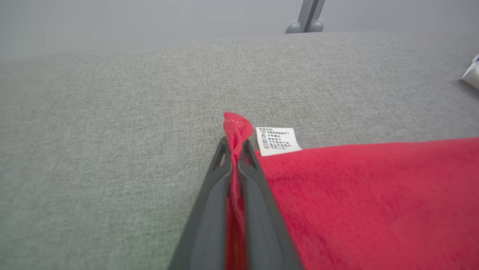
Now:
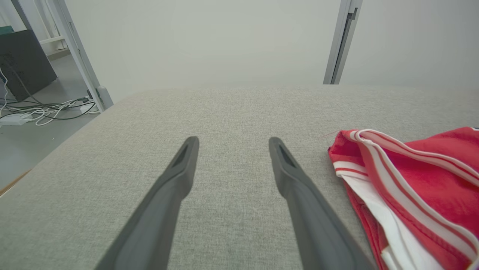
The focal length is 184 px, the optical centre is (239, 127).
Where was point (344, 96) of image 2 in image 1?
[384, 73]
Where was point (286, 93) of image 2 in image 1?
[268, 70]
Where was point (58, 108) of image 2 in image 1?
out of view
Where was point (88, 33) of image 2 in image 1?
out of view
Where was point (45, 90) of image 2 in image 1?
out of view
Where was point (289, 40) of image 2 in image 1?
out of view
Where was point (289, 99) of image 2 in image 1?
[281, 95]
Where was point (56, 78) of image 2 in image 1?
out of view
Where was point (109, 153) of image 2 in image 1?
out of view
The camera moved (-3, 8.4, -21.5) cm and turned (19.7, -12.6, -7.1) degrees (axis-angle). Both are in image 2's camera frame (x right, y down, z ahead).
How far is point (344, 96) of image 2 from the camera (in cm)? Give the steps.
Same point in image 1: (384, 73)
Lens distortion: small
Without the rotation = (384, 73) rotated by (-19.7, 12.6, 7.1) degrees = (462, 158)
Shift in x = 462 - 344 = 118 px
Pixels from centre = 462 - 239 = 223 px
Depth = (focal length · move right - pixels from centre · move ahead) / shift = (184 · (-3) - 223 · (-21.5)) / 118 = (-552 - (-4794.5)) / 118 = 4242.5 / 118 = 36.0 cm
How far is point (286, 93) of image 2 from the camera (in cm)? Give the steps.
Same point in image 1: (268, 70)
Lens distortion: small
Without the rotation = (268, 70) rotated by (-19.7, 12.6, 7.1) degrees = (313, 140)
Shift in y = 140 - 93 = 47 px
Pixels from centre = 140 - 127 = 13 px
Depth = (focal length · move down - pixels from centre · move ahead) / shift = (184 · 8.4 - 13 · (-21.5)) / 47 = (1545.6 - (-279.5)) / 47 = 1825.1 / 47 = 38.8 cm
